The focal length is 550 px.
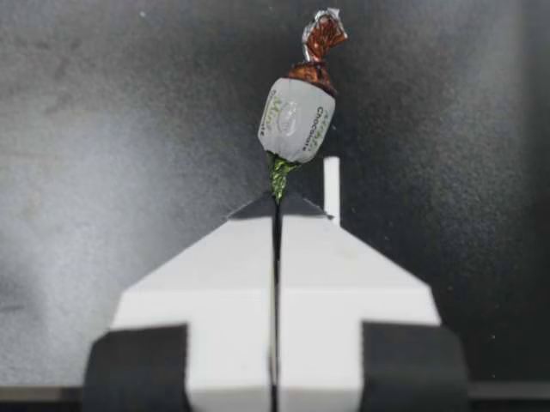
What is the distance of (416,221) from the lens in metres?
0.345

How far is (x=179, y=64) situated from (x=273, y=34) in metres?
0.068

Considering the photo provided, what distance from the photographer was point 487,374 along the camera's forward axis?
1.069 ft

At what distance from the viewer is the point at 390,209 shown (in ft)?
1.139

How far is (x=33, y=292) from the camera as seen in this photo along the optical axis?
0.354 metres

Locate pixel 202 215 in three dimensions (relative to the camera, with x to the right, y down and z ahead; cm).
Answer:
(-4.6, 0.1, 35.6)

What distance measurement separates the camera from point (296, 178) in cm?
35.6

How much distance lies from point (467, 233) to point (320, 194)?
3.73 inches

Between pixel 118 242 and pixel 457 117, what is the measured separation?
23.5 cm

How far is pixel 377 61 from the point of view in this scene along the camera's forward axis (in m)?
0.367

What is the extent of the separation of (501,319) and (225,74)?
237 mm

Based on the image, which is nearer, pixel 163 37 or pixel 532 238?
pixel 532 238

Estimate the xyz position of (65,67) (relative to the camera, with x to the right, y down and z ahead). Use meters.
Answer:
(-0.144, -0.102, 0.381)

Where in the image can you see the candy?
(297, 107)

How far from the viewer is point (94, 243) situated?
357 mm

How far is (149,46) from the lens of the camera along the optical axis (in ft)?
1.245
